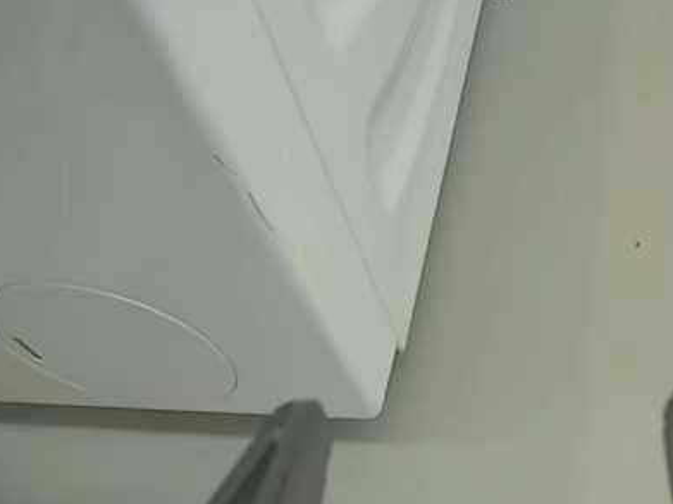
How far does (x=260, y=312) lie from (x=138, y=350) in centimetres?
7.5

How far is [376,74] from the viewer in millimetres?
376

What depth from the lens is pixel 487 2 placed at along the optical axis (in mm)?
610

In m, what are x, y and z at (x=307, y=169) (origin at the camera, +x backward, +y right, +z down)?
(-0.310, -0.009, -0.029)

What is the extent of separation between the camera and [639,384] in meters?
0.389

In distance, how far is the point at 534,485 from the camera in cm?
37.4

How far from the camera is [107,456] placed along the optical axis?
455 mm

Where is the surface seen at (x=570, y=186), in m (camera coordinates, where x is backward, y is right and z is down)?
(-0.480, 0.133, -0.038)

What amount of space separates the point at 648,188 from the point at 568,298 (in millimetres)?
87

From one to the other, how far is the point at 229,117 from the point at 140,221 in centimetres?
5.7

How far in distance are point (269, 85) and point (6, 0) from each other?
0.257 feet

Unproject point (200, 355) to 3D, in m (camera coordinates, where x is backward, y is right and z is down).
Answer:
(-0.370, -0.055, 0.043)

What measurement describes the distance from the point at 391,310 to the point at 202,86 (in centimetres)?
17.1

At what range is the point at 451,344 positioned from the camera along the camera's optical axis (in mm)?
437

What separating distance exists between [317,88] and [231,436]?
19.8cm

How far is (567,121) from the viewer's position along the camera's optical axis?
51.4 centimetres

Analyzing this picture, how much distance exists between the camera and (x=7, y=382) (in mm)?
438

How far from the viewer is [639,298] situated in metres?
0.418
